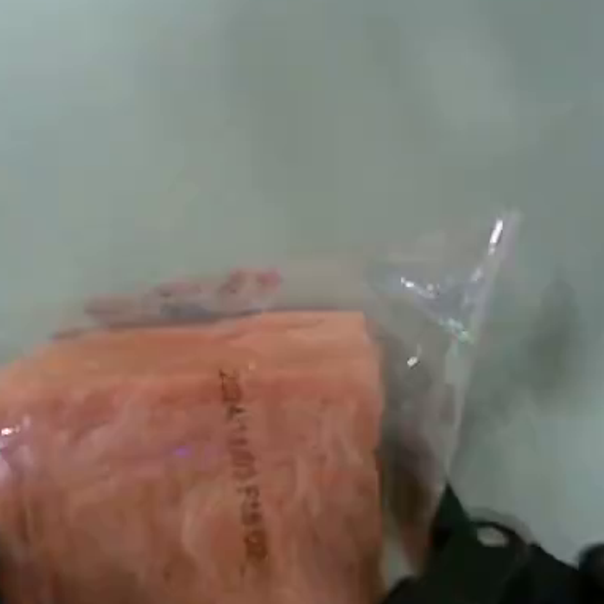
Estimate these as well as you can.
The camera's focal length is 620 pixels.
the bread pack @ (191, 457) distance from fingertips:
57 mm
